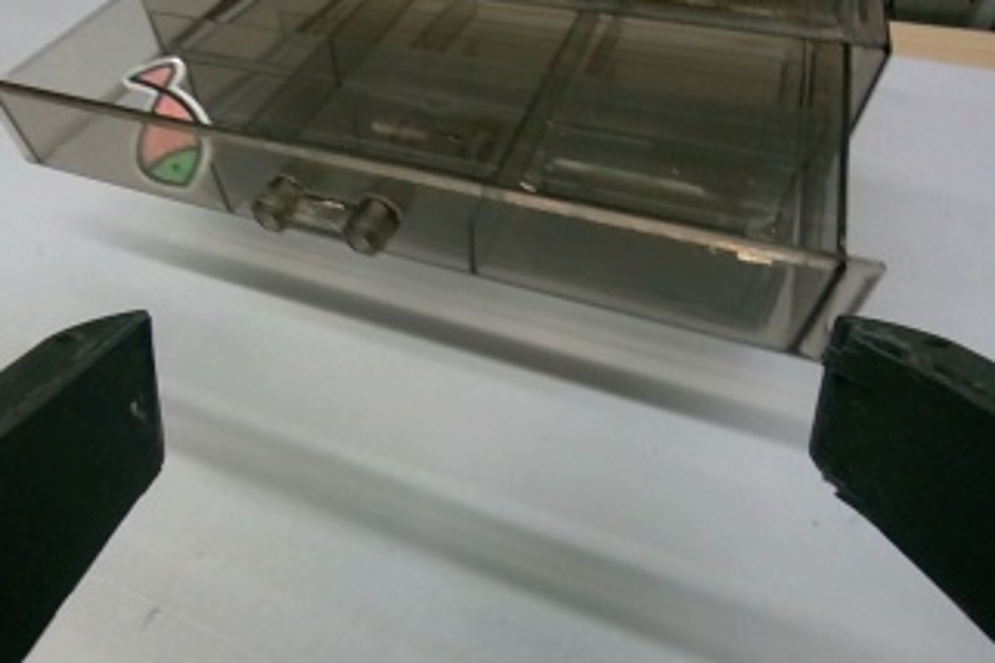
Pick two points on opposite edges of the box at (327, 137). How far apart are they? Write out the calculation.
Physical span ≈ 22.5 cm
Endpoints: (20, 137), (847, 137)
Apparent span = 847 - 20 = 827 px
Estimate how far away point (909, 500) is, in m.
0.07
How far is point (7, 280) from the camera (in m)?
0.27
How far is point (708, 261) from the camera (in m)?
0.13
